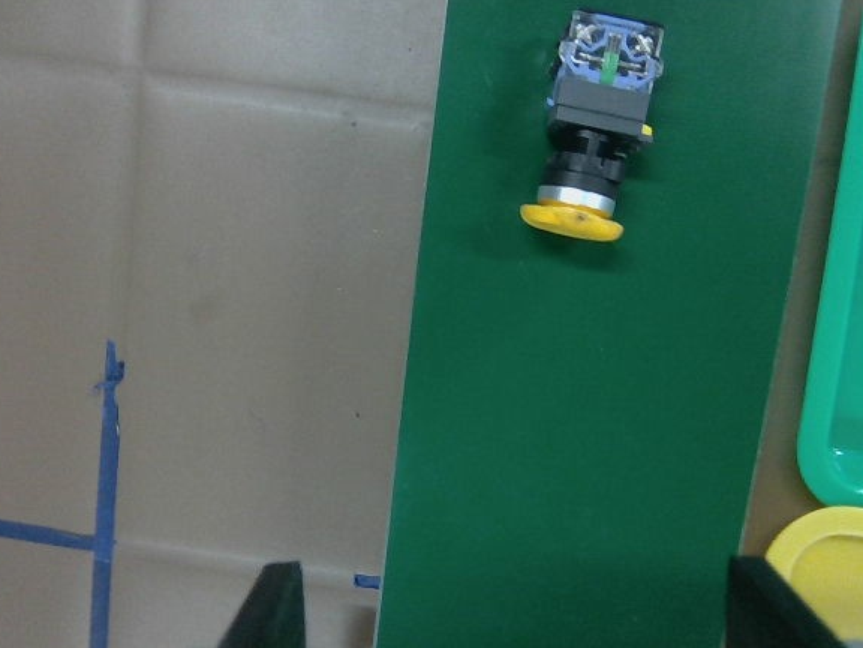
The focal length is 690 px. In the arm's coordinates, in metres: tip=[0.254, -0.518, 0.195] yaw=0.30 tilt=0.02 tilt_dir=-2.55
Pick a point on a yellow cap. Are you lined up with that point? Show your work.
Yellow cap: pixel (558, 218)
Going straight down, the gripper lands at: (497, 435)
Gap right in the picture ≈ 0.023 m
Gap up in the picture ≈ 0.088 m
Picture right, in the arm's axes = (cos(yaw), sin(yaw)) = (cos(0.30), sin(0.30)) = (0.955, 0.296)
Picture up, in the arm's axes = (-sin(yaw), cos(yaw)) = (-0.296, 0.955)
Move = gap right × picture right + gap up × picture up = 0.023 × (0.955, 0.296) + 0.088 × (-0.296, 0.955) = (-0.004, 0.091) m
New position = tip + move = (0.254, -0.518) + (-0.004, 0.091) = (0.250, -0.427) m
Length of the move = √((-0.004)² + 0.091²) = 0.091 m
Lined up (within 0.02 m)? 0.091 ≥ 0.02, so no
